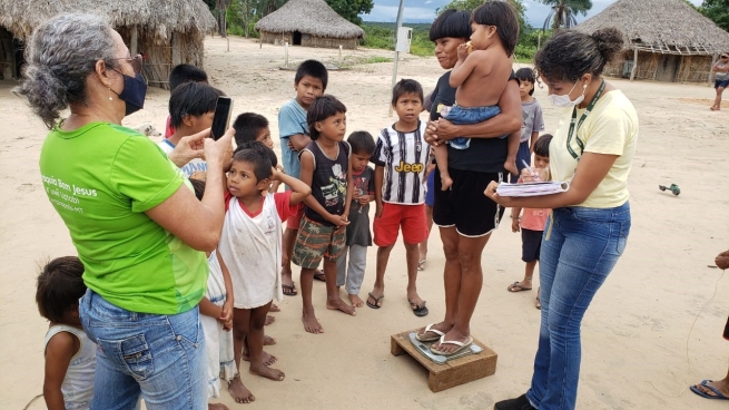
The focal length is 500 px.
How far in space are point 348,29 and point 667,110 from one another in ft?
76.1

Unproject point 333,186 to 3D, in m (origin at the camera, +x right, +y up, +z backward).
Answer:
(-0.22, 0.13, -3.51)

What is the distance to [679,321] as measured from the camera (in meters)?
3.89

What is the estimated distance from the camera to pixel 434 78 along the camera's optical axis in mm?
20594

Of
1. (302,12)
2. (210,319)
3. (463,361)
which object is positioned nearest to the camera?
(210,319)

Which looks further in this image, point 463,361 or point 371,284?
point 371,284

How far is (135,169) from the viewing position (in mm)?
1438

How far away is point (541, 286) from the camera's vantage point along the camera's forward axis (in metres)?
2.72

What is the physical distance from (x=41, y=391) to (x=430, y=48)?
39.4 m

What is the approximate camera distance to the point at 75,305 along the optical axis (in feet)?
6.82

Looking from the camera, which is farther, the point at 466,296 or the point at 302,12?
the point at 302,12

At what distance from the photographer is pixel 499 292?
14.1ft

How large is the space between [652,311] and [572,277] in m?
2.20

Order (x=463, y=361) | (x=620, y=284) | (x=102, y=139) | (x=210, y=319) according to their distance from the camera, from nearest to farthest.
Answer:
(x=102, y=139), (x=210, y=319), (x=463, y=361), (x=620, y=284)

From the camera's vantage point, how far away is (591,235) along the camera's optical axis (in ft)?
7.59

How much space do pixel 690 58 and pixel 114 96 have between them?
29790mm

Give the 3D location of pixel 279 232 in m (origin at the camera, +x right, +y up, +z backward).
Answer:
(-0.49, -0.16, -2.90)

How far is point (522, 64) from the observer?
1141 inches

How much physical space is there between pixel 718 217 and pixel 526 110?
10.6 ft

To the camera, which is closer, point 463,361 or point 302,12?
point 463,361

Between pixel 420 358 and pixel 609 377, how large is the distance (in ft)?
4.08

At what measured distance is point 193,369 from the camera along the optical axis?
5.62 ft

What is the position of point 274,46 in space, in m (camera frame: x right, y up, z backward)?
(-6.18, 10.87, -34.19)
